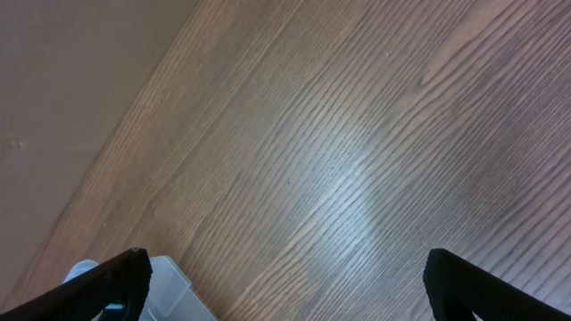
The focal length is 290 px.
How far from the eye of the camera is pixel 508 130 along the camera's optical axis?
31.9 cm

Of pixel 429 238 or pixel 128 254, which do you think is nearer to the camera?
pixel 128 254

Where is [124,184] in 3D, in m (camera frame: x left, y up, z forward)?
(0.283, -0.044, 0.514)

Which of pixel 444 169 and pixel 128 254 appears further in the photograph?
pixel 444 169

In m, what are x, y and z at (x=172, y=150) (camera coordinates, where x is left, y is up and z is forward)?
(0.184, 0.015, 0.481)

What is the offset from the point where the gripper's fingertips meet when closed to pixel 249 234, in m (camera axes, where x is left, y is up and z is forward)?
(0.049, -0.074, 0.326)

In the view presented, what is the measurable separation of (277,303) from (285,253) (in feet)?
0.229

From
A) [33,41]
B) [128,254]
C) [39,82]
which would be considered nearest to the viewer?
[128,254]

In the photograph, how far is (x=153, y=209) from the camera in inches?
19.18

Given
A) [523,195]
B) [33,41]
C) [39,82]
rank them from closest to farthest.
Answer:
[523,195] < [33,41] < [39,82]

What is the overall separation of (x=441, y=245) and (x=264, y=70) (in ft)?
1.078

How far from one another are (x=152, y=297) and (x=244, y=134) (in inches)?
12.12

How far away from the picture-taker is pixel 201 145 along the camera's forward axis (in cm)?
46.2

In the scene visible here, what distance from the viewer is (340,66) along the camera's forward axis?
1.283ft

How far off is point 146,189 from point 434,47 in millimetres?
482

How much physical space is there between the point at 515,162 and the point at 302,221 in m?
0.254

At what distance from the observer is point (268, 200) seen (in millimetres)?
415

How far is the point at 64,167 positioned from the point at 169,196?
8.30 inches

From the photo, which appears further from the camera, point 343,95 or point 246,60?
point 246,60

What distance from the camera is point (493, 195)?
31.9cm

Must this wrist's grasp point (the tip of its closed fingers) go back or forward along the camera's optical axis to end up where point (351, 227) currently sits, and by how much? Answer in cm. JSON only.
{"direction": "forward", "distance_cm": 27.6}

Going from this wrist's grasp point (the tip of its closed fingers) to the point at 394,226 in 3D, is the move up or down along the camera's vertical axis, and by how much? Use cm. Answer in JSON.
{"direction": "down", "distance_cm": 4.8}

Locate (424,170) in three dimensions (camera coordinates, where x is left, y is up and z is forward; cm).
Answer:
(-16.9, -1.4, 34.6)

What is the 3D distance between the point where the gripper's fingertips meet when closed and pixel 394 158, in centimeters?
30.0

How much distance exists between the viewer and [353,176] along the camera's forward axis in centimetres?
37.4

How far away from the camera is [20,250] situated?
1.848 ft

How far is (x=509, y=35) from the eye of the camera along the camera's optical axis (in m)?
0.325
